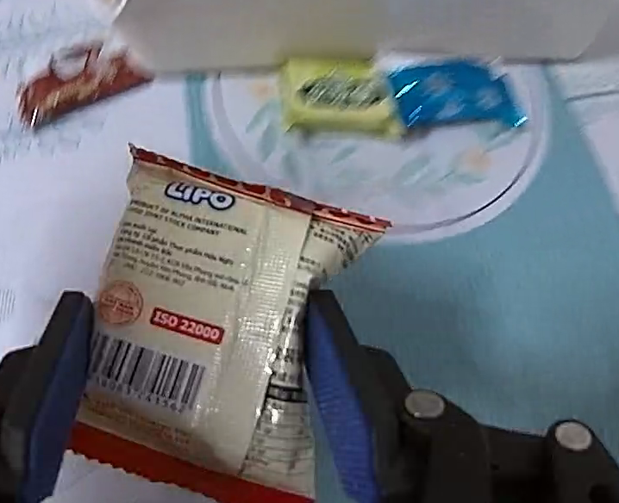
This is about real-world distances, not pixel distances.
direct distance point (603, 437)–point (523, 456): 0.189 m
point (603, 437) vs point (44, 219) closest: point (603, 437)
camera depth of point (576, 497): 0.065 m
